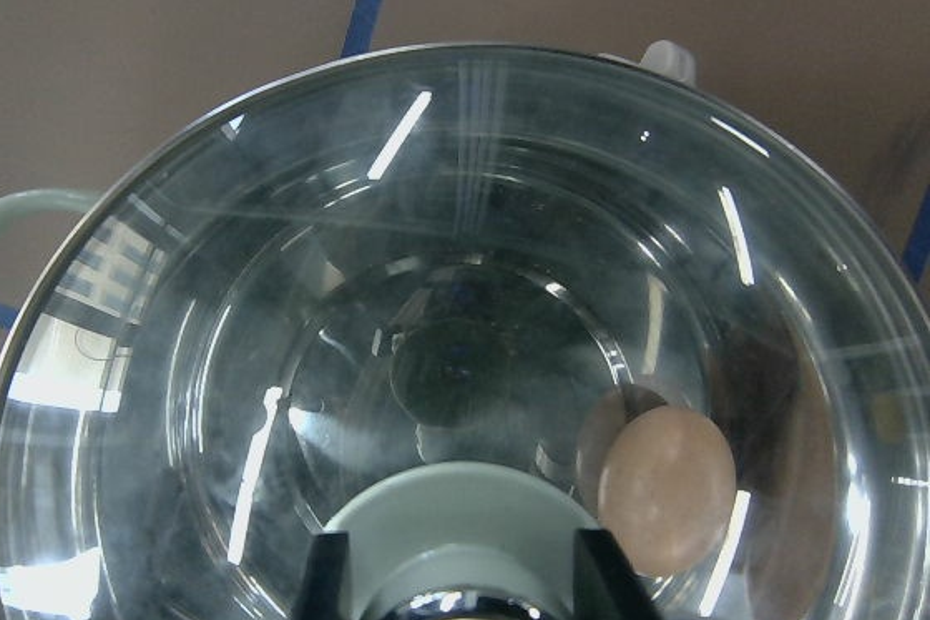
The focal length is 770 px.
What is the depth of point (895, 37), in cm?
30.2
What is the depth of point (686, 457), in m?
0.23
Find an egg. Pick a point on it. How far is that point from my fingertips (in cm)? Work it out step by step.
Where the fingertips would meet: at (460, 574), depth ≈ 16.0 cm
Egg: at (666, 489), depth ≈ 23.8 cm
Forward = object depth − fingertip depth = 23.8 − 16.0 = 7.8 cm
Right of the fingertips ≈ 6.9 cm
Down from the fingertips ≈ 0.3 cm
Distance = √(forward² + right² + down²) = √(7.8² + 6.9² + 0.3²) = 10.4 cm
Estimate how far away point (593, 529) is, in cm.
15.2
